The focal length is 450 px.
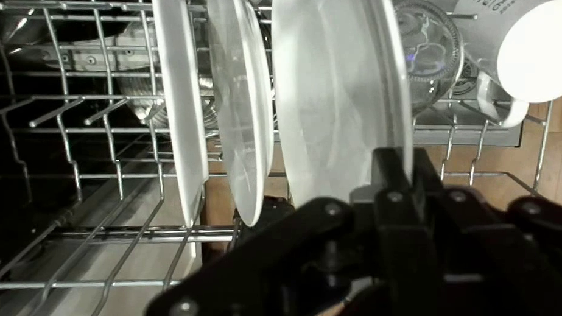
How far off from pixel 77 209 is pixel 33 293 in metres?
0.11

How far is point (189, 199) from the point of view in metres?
0.28

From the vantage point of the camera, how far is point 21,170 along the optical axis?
1.513ft

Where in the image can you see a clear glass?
(426, 51)

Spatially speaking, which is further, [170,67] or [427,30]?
[427,30]

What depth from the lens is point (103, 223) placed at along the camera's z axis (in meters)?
0.42

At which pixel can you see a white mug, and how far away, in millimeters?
(539, 39), 305 millimeters

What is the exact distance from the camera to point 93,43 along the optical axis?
44.2 centimetres

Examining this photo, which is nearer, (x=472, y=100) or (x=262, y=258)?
(x=262, y=258)

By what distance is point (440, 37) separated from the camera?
0.28 meters

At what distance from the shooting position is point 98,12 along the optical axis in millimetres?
398

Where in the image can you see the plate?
(332, 63)

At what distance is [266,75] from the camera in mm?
263

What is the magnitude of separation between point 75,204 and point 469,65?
409 mm

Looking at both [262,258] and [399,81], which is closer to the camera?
[262,258]

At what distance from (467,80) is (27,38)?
0.41m

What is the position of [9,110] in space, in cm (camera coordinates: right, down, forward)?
(-22.6, -4.1, 39.7)

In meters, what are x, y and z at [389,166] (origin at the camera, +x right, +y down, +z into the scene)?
(0.038, 0.003, 0.153)

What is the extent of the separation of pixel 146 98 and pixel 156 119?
0.03 m

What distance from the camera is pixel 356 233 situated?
4.76 inches
